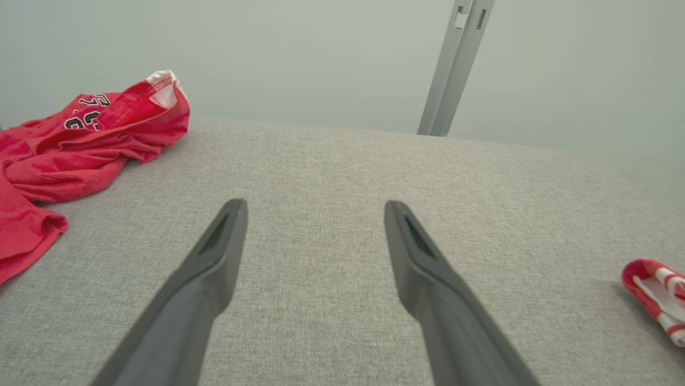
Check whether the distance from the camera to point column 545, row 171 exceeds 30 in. no
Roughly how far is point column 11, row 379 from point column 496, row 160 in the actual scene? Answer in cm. 46.5 cm
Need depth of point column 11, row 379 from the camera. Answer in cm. 14.8 cm
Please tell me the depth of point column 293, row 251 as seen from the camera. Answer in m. 0.245 m
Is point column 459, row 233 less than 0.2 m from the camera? no
